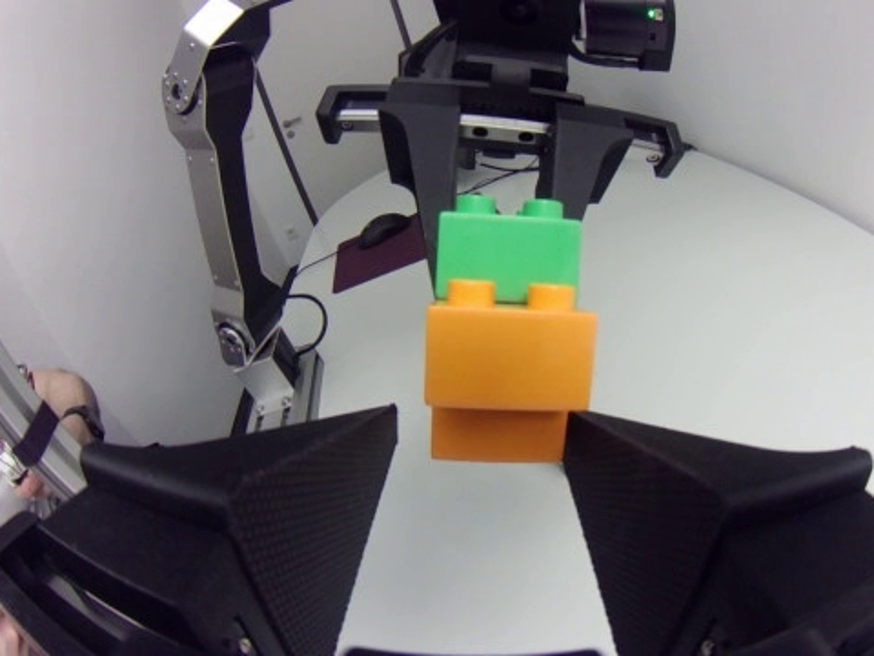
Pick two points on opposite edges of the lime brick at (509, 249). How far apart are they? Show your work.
Real span ≈ 3.3 cm
Edge pixels: (437, 245), (578, 253)
Span in the image = √((578 - 437)² + (253 - 245)²) = 141 px
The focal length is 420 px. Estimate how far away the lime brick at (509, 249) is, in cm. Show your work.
Depth = focal length × real span / span in the image = 420 × 3.3 / 141 = 9.8 cm
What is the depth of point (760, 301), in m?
0.419
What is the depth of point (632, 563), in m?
0.069
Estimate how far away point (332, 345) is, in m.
0.585
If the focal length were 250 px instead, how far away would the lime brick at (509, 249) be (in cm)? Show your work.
Depth = focal length × real span / span in the image = 250 × 3.3 / 141 = 5.9 cm
